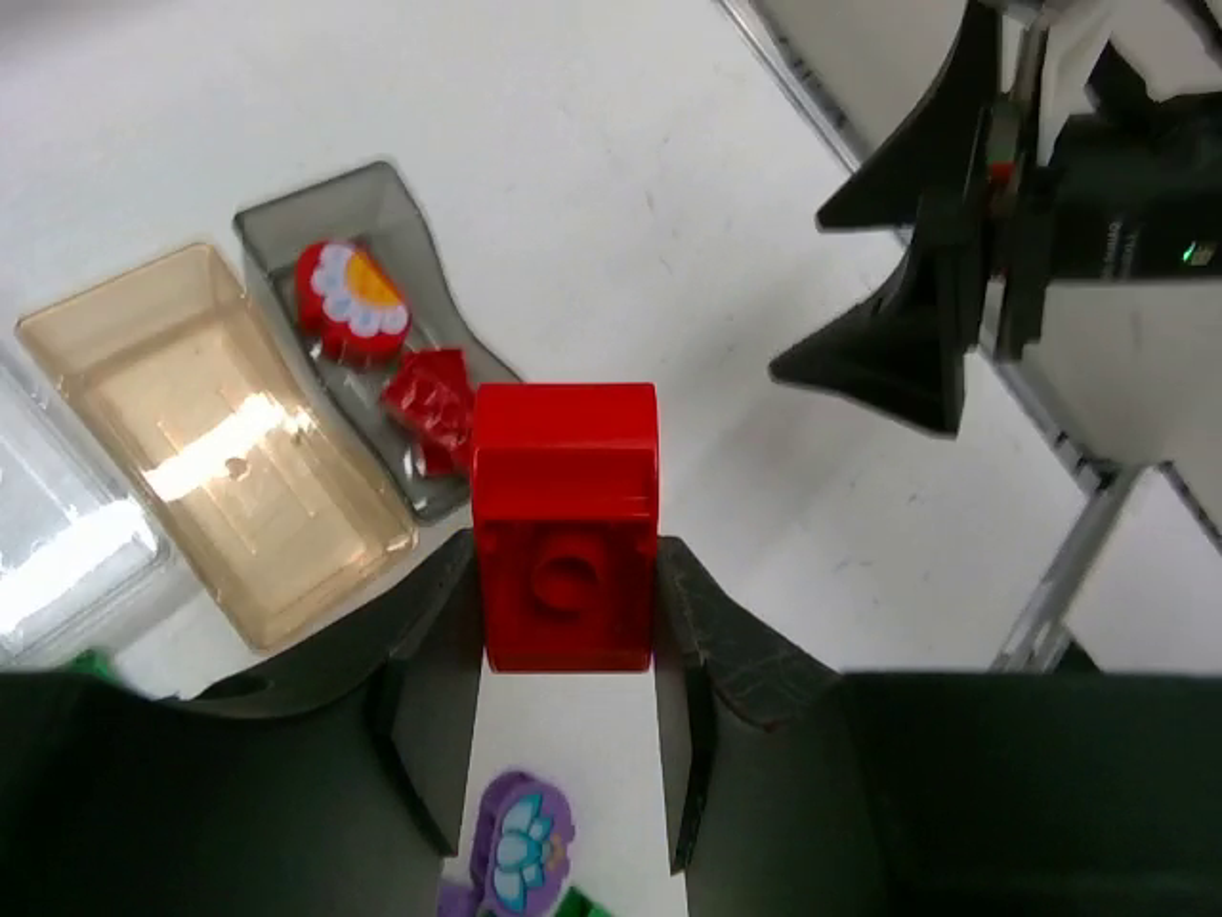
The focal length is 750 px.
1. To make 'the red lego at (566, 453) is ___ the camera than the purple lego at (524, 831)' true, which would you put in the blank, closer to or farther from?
Closer to.
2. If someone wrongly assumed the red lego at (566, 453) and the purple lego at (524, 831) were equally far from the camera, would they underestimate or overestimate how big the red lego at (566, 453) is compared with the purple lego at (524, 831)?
Overestimate.
